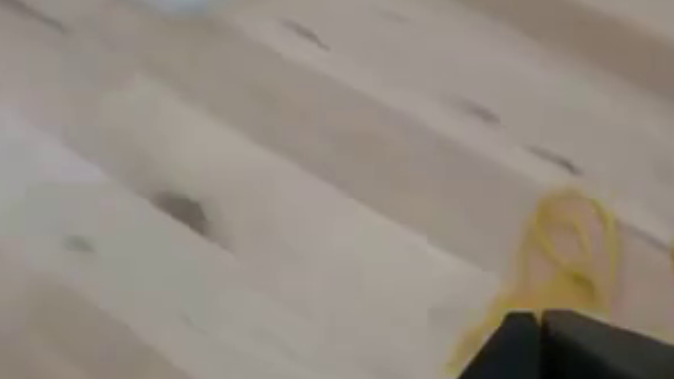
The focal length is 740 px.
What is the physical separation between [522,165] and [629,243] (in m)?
0.052

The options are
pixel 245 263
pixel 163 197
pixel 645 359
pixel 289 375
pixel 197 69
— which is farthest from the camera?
pixel 197 69

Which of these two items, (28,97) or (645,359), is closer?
(645,359)

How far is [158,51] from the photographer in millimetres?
359

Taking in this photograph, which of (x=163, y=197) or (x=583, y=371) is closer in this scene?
(x=583, y=371)

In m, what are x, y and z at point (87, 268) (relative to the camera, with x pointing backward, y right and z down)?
(-0.310, -0.095, 0.031)

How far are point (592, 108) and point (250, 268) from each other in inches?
5.89

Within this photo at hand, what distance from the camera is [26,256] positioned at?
320 mm

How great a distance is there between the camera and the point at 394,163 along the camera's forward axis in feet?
0.983

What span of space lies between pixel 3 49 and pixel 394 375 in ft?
0.825

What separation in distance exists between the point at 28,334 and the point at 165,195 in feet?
0.237

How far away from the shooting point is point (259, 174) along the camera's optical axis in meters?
0.313

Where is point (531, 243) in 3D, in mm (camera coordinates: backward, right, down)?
(-267, 72, 20)

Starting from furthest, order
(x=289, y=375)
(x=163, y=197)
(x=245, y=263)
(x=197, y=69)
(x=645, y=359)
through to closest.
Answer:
(x=197, y=69)
(x=163, y=197)
(x=245, y=263)
(x=289, y=375)
(x=645, y=359)

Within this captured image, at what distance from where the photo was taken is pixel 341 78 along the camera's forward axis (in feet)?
1.073

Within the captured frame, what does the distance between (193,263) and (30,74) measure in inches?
5.39

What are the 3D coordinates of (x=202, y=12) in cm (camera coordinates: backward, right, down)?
(-36.5, -6.1, -8.3)

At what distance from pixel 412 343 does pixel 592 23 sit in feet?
0.525

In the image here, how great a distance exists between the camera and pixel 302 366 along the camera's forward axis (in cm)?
26.7

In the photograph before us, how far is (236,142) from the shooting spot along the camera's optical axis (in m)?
0.323

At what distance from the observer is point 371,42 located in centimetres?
33.4

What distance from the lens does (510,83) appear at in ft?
1.002

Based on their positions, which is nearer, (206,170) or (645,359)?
(645,359)
